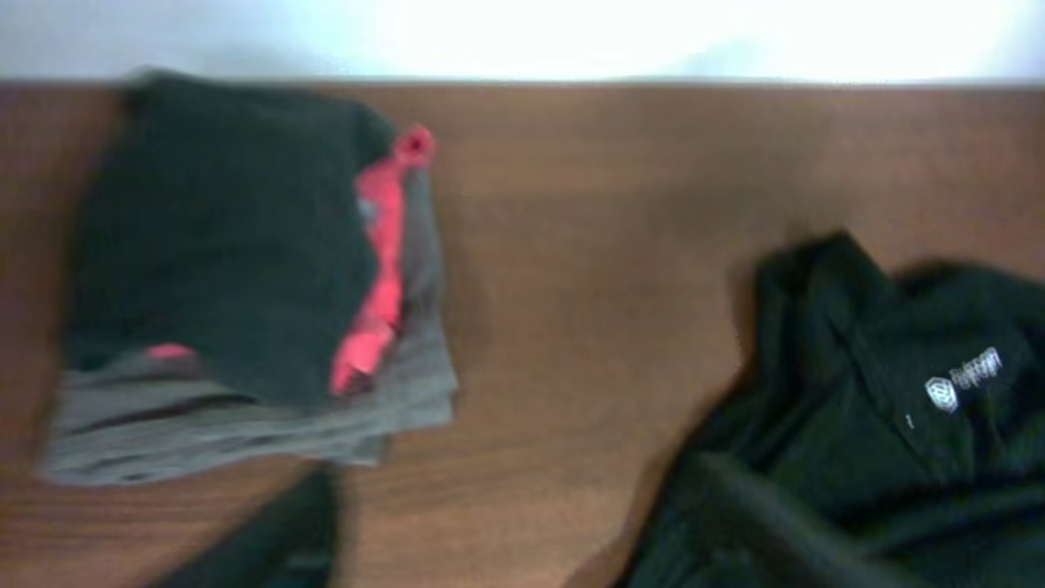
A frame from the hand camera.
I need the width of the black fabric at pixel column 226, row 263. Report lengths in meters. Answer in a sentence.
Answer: The span of the black fabric at pixel column 226, row 263 from edge to edge is 0.20 meters.
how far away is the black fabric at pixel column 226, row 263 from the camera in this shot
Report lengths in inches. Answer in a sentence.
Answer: The black fabric at pixel column 226, row 263 has a depth from the camera of 12 inches.
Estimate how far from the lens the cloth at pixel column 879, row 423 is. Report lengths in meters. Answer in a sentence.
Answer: From the viewpoint of this photo, the cloth at pixel column 879, row 423 is 0.46 meters away.
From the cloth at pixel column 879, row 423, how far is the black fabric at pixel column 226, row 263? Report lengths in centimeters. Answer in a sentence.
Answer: The vector from the cloth at pixel column 879, row 423 to the black fabric at pixel column 226, row 263 has a length of 52 centimeters.
